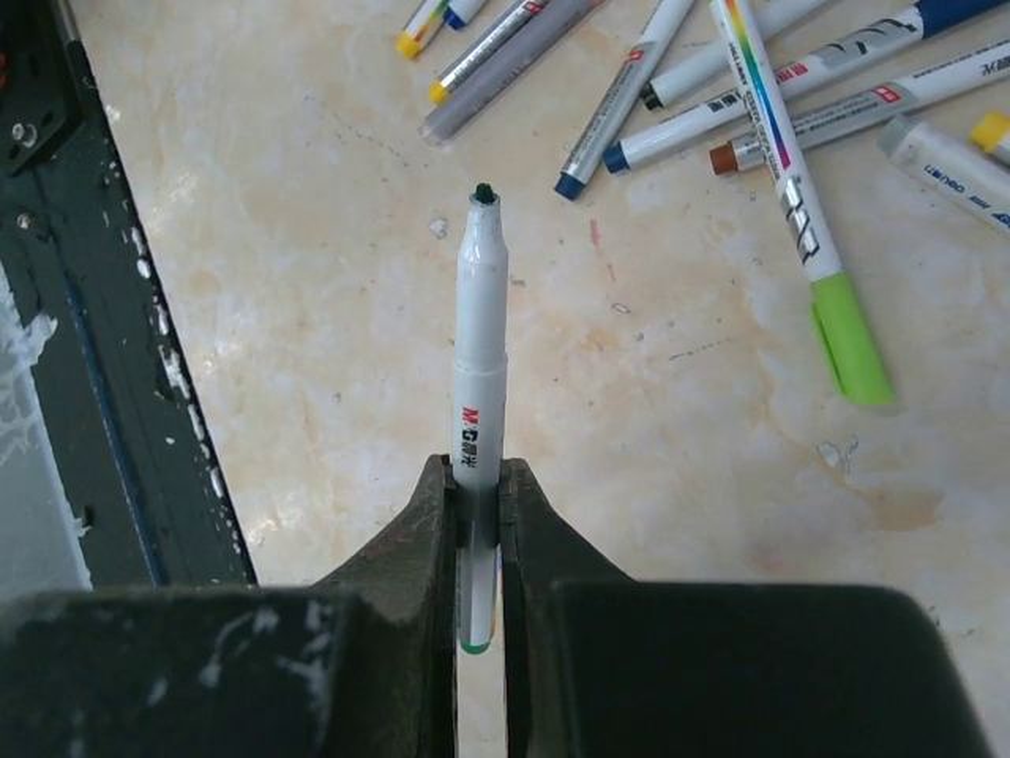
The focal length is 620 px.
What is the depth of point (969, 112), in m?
0.183
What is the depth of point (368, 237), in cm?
27.4
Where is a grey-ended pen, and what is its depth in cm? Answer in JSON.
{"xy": [475, 101], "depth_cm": 24.2}
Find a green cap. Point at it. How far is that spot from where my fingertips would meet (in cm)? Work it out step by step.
Where the fingertips would meet: pixel (489, 468), depth ~ 14.9 cm
Green cap: pixel (846, 340), depth ~ 18.8 cm
Forward = object depth - fingertip depth = 18.8 - 14.9 = 3.9 cm
Right of the fingertips ~ 10.8 cm
Down from the fingertips ~ -3.4 cm
Straight-line distance = sqrt(forward**2 + right**2 + down**2) = sqrt(3.9**2 + 10.8**2 + (-3.4)**2) = 12.0 cm
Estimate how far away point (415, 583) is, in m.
0.076
